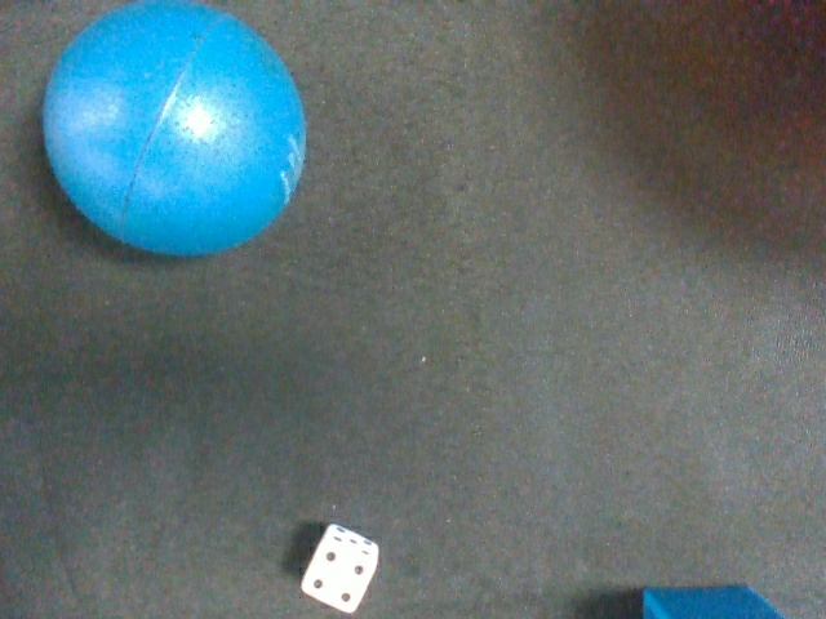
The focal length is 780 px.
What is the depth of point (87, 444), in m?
0.233
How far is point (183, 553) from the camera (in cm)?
23.3
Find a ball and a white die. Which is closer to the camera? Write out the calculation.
Ball: at (173, 125), depth ≈ 17.3 cm
White die: at (343, 566), depth ≈ 21.7 cm
Depths: 17.3 < 21.7
Answer: ball
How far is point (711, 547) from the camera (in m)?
0.231
